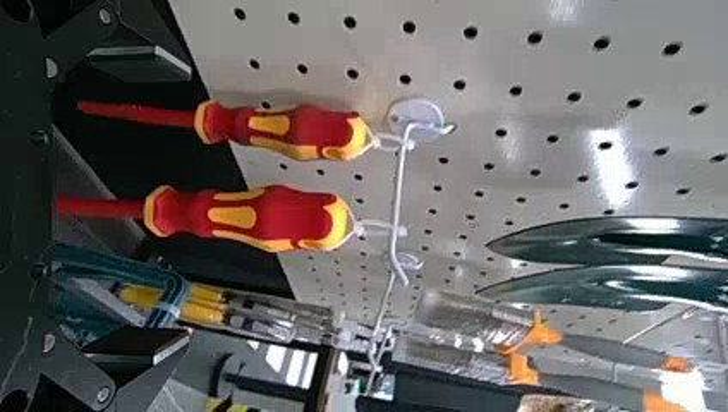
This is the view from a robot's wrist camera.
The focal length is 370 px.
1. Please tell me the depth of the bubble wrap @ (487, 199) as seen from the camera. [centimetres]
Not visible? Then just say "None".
None
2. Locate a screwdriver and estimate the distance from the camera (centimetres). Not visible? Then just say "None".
(249, 215), 17.4 cm
